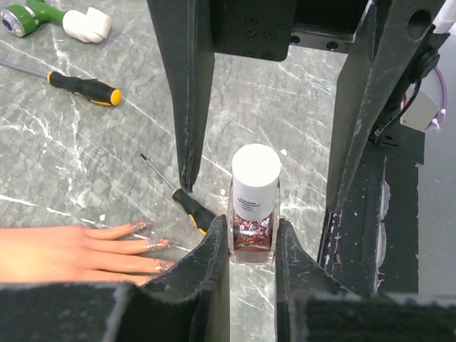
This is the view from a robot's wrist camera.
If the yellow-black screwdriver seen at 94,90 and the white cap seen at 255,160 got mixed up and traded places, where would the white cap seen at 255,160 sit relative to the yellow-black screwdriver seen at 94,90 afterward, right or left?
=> left
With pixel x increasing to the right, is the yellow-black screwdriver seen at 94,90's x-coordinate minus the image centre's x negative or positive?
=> negative
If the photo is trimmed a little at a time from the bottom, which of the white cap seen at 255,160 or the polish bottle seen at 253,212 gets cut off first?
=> the polish bottle
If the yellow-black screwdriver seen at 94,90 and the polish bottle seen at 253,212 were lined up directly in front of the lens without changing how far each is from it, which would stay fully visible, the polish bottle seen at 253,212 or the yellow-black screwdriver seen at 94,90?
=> the polish bottle
